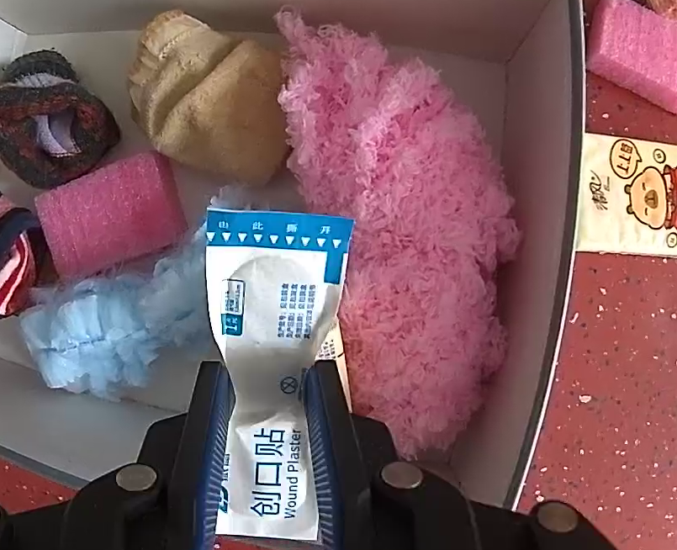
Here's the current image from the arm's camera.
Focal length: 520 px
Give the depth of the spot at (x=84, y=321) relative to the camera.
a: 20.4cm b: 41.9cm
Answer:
a
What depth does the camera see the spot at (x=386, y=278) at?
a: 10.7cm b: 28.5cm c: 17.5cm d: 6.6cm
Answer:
c
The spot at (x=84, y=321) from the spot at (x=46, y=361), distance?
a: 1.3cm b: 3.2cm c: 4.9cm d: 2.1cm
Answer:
b
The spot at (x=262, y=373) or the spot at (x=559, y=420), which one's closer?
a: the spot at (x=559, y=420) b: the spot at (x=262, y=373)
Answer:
b
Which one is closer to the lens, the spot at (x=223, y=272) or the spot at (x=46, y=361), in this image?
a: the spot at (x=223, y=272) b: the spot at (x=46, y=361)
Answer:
a
